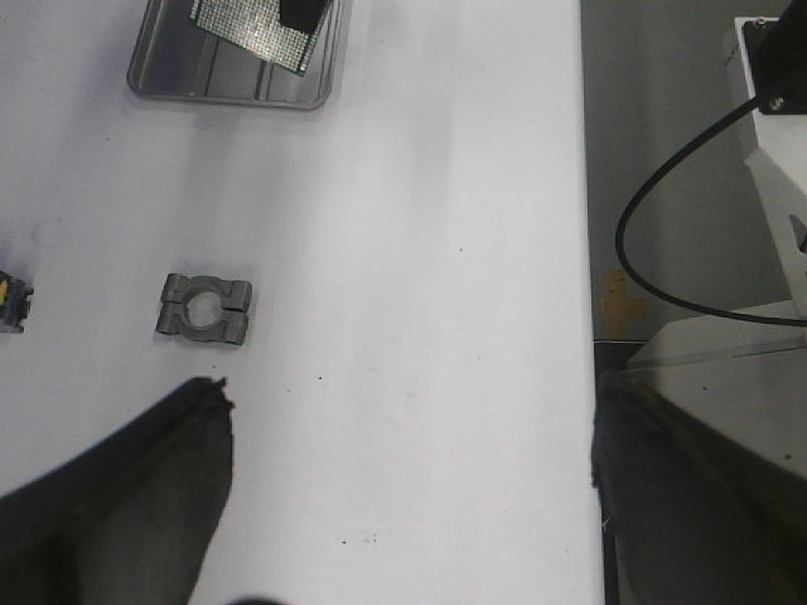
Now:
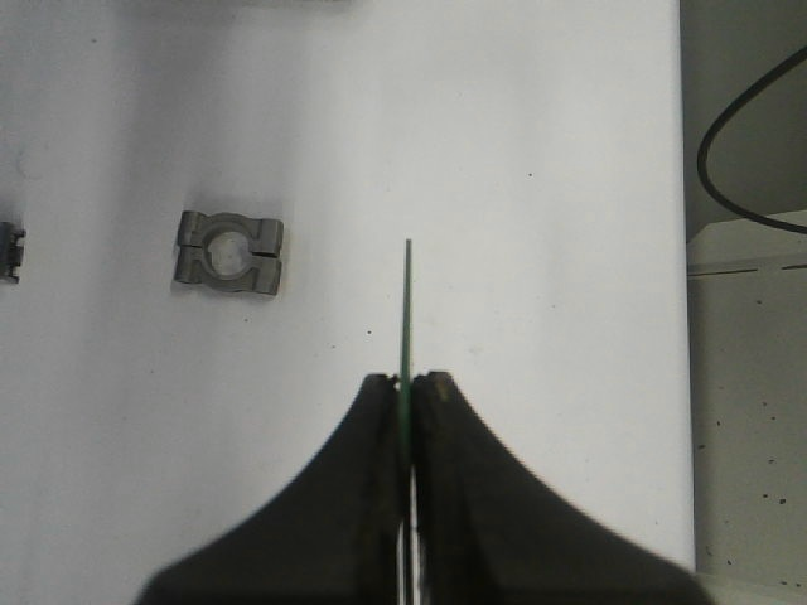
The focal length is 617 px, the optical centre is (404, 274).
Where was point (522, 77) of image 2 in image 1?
[455, 173]
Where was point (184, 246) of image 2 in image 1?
[167, 302]
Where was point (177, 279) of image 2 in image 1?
[158, 330]
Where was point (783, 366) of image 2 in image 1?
hidden
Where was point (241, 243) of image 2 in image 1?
[215, 302]
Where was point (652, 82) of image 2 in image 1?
[561, 179]
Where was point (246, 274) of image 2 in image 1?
[216, 325]
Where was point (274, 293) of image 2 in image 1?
[240, 343]
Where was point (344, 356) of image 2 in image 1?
[297, 398]
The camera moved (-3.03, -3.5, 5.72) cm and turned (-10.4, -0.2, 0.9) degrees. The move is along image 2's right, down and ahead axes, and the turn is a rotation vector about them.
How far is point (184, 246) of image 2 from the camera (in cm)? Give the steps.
In image 1: (167, 302)
Lens distortion: small
Without the rotation = (167, 302) rotated by (10.4, 0.2, -0.9) degrees = (167, 193)
Disparity in y = 193 - 246 = -53 px
Pixels from centre = 193 - 274 = -81 px
Depth = (focal length * move down - pixels from centre * move ahead) / disparity = (617 * (-3.5) - (-81) * 5.72) / (-53) = (-2159.5 - (-463.32)) / (-53) = -1696.18 / (-53) = 32.0 cm
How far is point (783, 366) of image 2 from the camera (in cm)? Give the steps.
In image 1: hidden, so can't triangulate
Estimated depth: about 64.2 cm
